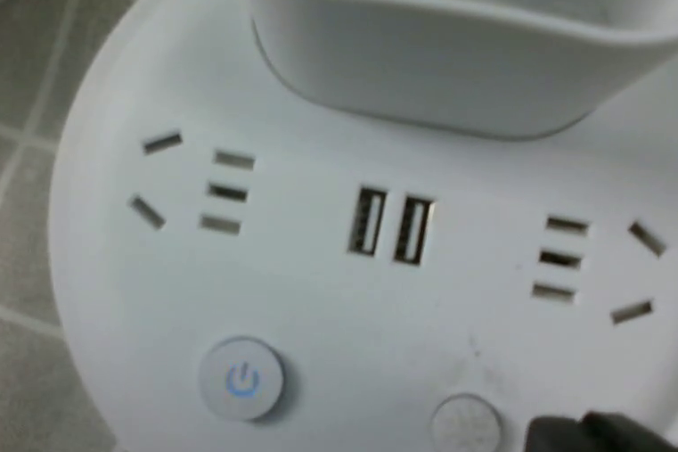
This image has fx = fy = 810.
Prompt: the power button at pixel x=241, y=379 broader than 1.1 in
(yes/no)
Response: No.

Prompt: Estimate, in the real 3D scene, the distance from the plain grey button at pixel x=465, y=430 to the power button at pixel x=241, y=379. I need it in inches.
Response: About 1.6 in.

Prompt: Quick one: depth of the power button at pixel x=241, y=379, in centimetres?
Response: About 14.8 cm.

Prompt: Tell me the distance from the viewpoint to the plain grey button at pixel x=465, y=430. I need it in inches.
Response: About 5.8 in.

